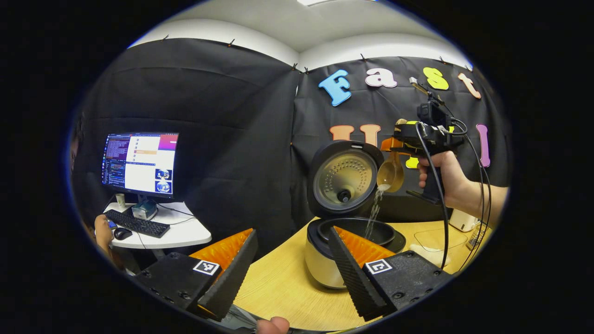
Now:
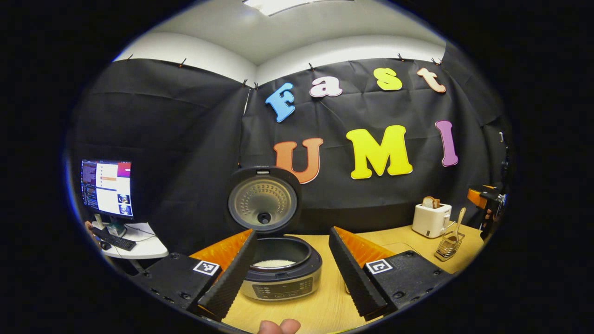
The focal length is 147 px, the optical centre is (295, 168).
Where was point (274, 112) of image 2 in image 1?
[328, 96]
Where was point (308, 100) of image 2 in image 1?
[364, 88]
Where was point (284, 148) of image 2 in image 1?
[341, 131]
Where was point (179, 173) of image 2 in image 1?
[228, 149]
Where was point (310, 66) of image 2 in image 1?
[361, 56]
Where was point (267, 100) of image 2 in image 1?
[320, 84]
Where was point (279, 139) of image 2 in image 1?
[335, 122]
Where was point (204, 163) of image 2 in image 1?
[256, 142]
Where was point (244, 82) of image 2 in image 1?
[294, 66]
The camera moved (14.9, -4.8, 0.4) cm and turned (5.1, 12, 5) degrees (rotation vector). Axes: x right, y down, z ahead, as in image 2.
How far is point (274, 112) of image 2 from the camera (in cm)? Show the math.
Same point in image 1: (328, 96)
Lens distortion: too large to triangulate
Estimated depth ~ 100.5 cm
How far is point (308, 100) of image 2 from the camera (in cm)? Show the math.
Same point in image 1: (364, 88)
Lens distortion: too large to triangulate
Estimated depth ~ 88.1 cm
